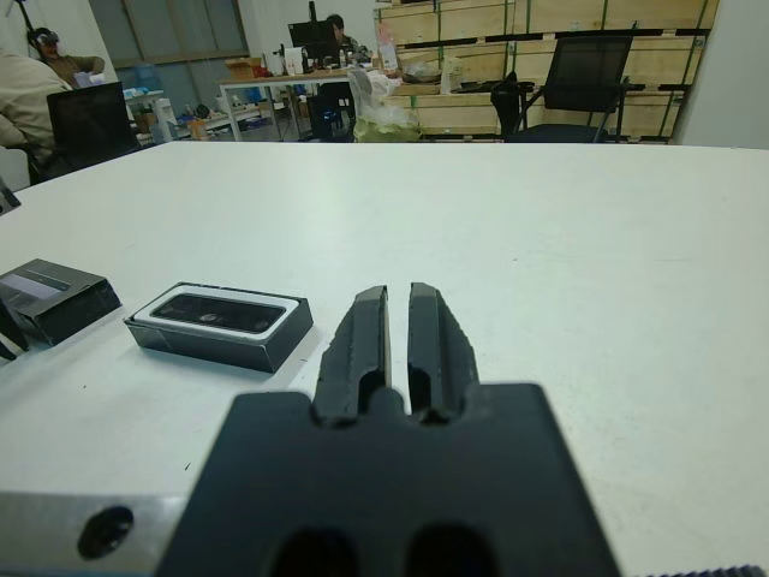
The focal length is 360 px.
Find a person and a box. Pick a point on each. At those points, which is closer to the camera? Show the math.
Person: pixel (36, 84), depth ≈ 163.7 cm
Box: pixel (218, 343), depth ≈ 20.7 cm
Compare the depths: 20.7 < 163.7
Closer to the camera: box
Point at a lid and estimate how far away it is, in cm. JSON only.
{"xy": [54, 295], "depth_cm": 24.9}
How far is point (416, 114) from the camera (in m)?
2.546
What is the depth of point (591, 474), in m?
0.148
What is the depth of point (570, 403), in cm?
17.8
